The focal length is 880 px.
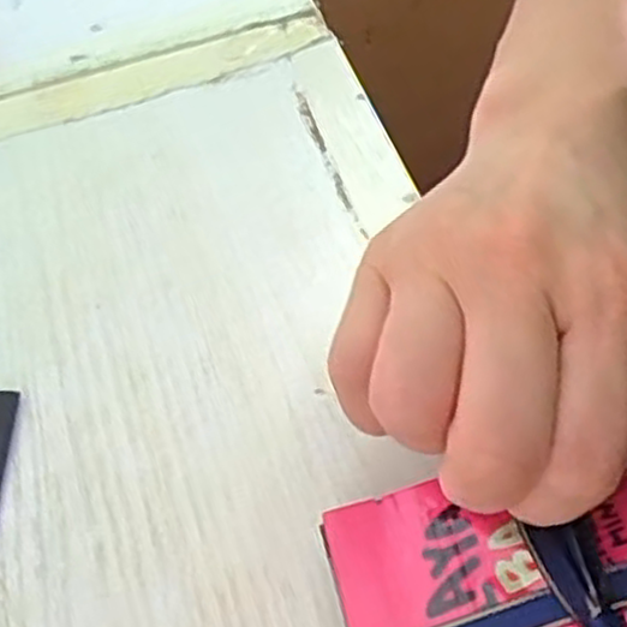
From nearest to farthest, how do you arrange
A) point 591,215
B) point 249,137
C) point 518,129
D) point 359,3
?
1. point 591,215
2. point 518,129
3. point 249,137
4. point 359,3

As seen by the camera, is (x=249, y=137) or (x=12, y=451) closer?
(x=12, y=451)

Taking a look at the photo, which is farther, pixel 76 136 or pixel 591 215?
pixel 76 136

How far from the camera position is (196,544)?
25.0 cm

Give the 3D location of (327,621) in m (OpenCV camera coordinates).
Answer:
(0.004, 0.080, 0.238)

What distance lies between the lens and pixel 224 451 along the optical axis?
0.869ft

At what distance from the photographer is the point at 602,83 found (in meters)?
0.24

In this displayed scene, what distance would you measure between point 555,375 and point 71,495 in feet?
0.48

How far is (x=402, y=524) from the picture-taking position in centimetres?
23.5

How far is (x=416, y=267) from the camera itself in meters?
0.21

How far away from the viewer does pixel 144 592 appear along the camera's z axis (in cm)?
24.5

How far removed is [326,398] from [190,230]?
0.08m

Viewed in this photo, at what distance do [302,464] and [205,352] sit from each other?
0.05 m

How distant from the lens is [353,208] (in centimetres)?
31.0

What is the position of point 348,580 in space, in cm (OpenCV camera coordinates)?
(0.9, 6.8, 23.2)

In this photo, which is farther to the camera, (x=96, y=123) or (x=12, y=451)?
(x=96, y=123)

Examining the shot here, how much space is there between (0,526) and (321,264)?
0.420 feet

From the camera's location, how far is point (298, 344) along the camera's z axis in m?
0.28

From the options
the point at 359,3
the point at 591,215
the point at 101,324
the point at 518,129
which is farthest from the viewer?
the point at 359,3

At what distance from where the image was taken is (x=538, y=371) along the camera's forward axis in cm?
18.8

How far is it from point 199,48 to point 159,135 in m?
0.05

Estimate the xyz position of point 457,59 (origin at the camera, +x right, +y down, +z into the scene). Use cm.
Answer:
(15.9, -28.2, 95.4)

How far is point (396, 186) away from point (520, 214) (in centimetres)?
11.6
